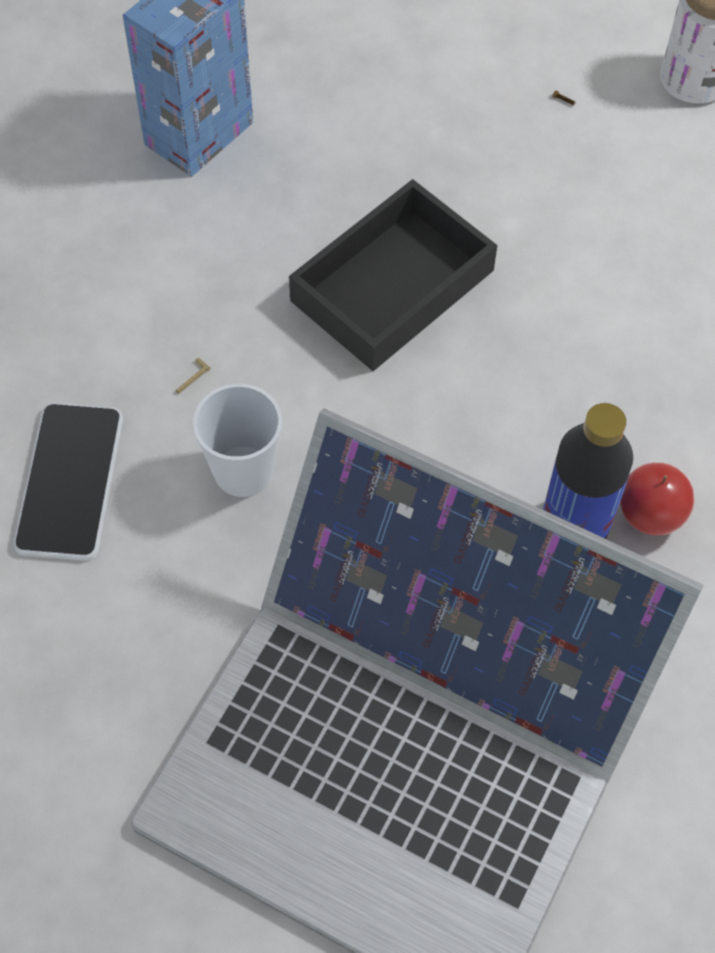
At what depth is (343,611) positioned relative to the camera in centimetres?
117.5

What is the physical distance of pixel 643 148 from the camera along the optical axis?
1.452 meters

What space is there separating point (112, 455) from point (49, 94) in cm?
42.1

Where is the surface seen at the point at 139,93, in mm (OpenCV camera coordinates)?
(-200, -350, 1381)

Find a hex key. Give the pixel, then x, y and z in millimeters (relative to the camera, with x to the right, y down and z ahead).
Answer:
[195,376], at (-142, -87, 1318)

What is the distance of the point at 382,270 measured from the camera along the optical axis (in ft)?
4.515

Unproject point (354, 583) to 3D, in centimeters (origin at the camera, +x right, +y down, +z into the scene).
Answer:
(-0.2, 8.2, 116.0)

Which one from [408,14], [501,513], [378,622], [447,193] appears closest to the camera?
[501,513]

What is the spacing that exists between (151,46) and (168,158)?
14.5 cm

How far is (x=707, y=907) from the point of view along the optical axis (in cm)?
110.7

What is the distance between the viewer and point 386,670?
1.181 m

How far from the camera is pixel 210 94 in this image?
1371 millimetres

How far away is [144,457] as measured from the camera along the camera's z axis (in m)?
1.284

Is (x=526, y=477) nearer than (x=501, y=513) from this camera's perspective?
No

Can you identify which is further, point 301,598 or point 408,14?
point 408,14

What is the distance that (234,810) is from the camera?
1.126 m

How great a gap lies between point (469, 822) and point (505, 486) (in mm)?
294

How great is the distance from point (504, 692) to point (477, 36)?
71.4 centimetres

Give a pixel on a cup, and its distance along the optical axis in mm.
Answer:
(239, 434), 1271 mm
